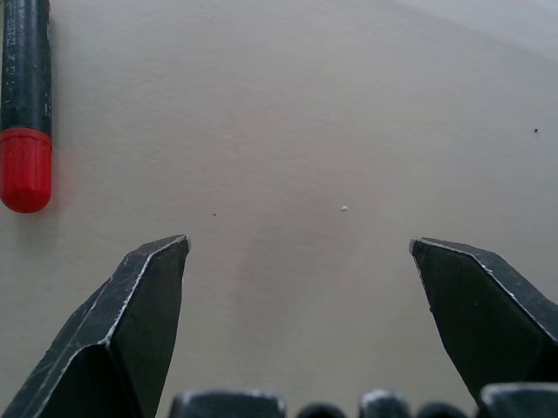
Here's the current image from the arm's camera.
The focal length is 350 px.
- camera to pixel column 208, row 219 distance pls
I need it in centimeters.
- 14.4 cm.
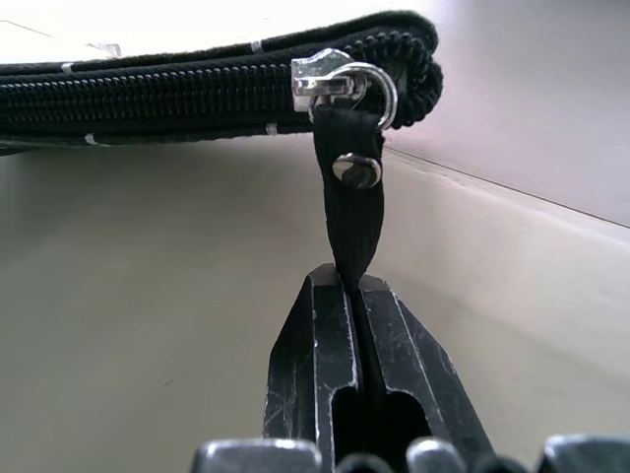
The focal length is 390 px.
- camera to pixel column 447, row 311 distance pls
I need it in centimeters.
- 11.8 cm.
